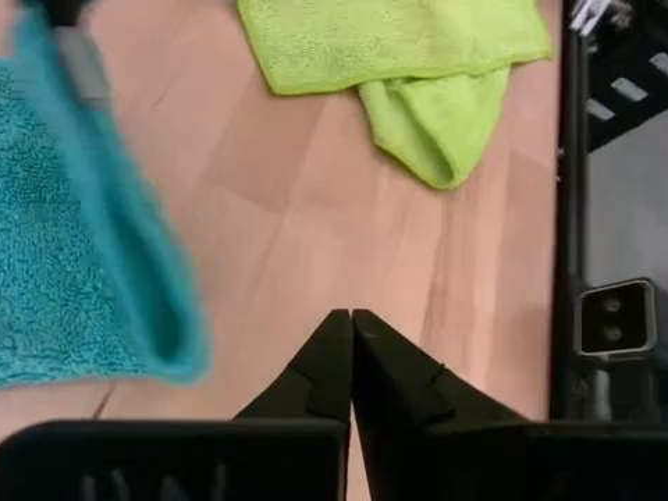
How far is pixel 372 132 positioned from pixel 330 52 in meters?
0.057

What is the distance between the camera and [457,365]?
25.2 centimetres

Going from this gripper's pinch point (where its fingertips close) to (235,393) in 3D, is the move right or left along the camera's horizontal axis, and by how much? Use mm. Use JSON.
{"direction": "left", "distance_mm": 47}

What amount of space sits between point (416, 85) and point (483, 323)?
0.157 meters

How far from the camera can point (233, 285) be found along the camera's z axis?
213 mm

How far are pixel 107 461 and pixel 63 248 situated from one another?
17.5 centimetres

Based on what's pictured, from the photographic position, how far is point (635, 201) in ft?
5.921

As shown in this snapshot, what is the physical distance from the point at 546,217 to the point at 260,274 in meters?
0.218

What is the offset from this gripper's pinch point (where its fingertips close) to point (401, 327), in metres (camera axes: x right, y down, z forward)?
(0.032, 0.021, 0.135)

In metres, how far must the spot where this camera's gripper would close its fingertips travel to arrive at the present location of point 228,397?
0.108

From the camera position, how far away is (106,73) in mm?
223

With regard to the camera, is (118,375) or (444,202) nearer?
(118,375)

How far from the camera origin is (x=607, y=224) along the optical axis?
1.676m

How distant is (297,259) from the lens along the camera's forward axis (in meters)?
0.232

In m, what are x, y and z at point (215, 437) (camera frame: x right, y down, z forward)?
(-0.009, 0.015, 0.034)

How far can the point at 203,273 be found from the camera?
20.9cm

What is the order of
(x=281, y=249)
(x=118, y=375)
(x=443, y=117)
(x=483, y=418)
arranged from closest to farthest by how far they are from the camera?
(x=483, y=418) < (x=118, y=375) < (x=281, y=249) < (x=443, y=117)

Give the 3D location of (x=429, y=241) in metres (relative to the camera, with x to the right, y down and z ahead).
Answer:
(0.057, -0.005, 0.274)

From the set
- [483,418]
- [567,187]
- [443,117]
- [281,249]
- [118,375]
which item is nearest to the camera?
[483,418]

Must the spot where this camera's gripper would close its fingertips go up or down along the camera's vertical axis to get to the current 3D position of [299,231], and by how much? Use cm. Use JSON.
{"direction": "up", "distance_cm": 3.0}

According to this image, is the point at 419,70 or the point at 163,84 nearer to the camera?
the point at 163,84

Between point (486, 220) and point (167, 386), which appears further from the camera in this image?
point (486, 220)

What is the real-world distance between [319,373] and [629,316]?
0.252 m

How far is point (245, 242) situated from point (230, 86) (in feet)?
0.310

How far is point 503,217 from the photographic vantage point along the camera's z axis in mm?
309

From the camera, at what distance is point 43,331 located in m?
0.167

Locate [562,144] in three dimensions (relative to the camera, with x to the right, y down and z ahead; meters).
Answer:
(0.185, -0.086, 0.375)
